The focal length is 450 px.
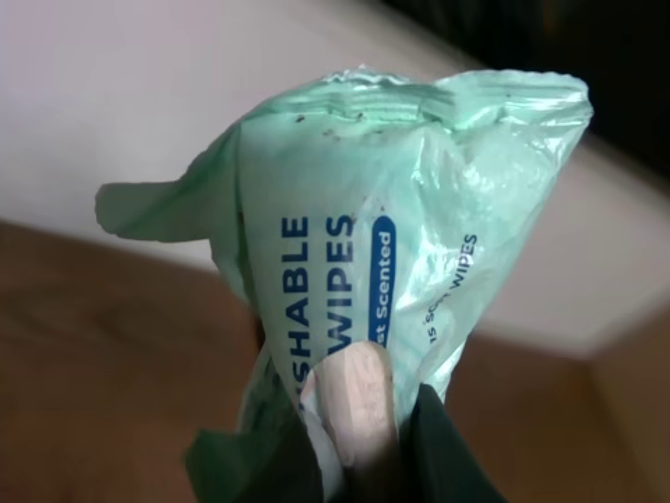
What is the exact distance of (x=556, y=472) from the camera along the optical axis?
0.736m

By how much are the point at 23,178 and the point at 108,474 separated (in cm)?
29.7

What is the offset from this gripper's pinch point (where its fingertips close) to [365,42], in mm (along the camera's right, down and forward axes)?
(22, -225, 319)

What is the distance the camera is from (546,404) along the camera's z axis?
0.839m

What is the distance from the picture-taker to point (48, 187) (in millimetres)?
483

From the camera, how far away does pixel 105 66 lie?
396 millimetres

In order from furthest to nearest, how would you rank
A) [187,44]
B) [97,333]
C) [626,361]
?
[626,361] → [97,333] → [187,44]

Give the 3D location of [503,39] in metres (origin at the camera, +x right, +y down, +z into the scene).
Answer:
(0.189, -0.237, 0.493)

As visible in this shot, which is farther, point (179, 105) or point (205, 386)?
point (205, 386)

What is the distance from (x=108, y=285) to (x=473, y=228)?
53.9 cm

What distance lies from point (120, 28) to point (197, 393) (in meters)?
0.361

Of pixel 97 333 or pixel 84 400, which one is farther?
pixel 97 333

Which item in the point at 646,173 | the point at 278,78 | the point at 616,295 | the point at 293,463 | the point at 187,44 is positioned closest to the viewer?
the point at 293,463

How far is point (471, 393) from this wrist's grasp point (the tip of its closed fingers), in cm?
71.6

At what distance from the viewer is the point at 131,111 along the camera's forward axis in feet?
1.407

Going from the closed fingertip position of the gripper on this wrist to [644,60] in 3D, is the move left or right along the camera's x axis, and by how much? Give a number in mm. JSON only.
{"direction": "right", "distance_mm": 381}

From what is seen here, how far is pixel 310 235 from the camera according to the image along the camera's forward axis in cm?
6.6

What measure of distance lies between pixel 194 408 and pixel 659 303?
3.038ft

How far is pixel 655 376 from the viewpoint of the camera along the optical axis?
2.908 ft

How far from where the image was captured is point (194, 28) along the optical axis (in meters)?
0.384

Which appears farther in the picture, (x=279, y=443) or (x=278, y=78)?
(x=278, y=78)

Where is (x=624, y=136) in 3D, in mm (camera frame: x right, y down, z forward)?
(404, -161, 598)

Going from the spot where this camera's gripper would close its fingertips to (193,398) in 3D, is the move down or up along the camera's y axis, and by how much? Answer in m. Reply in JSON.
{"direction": "down", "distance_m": 0.126}

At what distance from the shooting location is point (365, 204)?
66 mm

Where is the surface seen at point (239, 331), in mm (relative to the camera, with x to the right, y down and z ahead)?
(-120, 102, 585)

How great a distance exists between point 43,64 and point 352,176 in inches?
16.86

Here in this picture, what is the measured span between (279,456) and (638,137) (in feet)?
2.355
